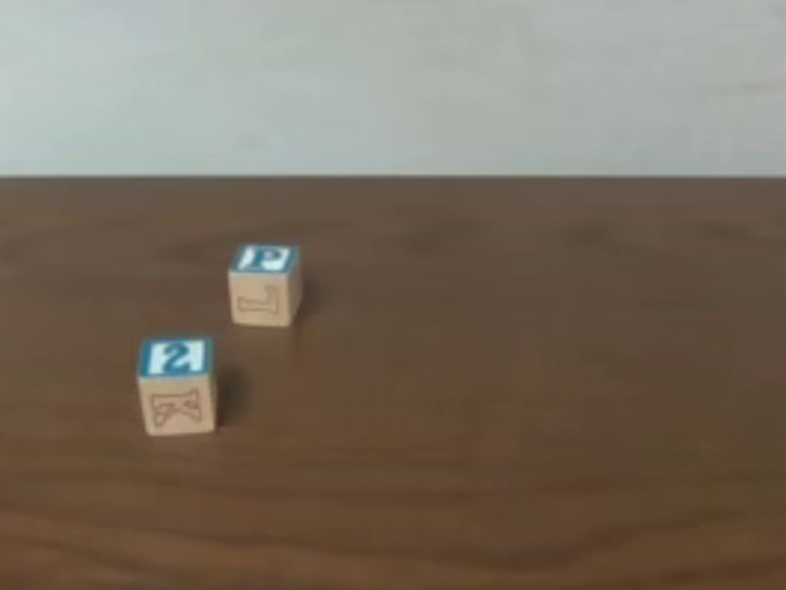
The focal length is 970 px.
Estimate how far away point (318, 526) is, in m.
0.358
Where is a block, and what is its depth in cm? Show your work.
Pixel: (179, 360)
Endpoints: (177, 339), (177, 434)
Size in the image = 434 - 339 = 95 px
Real size ≈ 4.0 cm
Depth = focal length * real size / size in the image = 970 * 4.0 / 95 = 40.8 cm
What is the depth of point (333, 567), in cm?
34.0
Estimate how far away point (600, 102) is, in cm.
61.3
